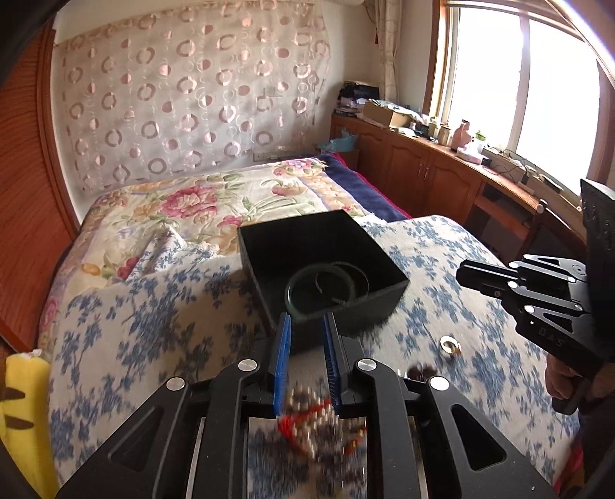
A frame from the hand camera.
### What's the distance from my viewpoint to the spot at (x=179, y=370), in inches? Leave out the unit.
6.8

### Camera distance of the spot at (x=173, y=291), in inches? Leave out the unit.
9.4

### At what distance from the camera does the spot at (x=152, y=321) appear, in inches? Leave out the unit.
8.1

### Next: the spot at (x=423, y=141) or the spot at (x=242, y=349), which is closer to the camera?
spot at (x=242, y=349)

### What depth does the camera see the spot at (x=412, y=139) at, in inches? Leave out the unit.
50.6

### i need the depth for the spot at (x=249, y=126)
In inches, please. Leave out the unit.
66.7

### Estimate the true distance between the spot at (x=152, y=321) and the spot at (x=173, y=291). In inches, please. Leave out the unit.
1.8

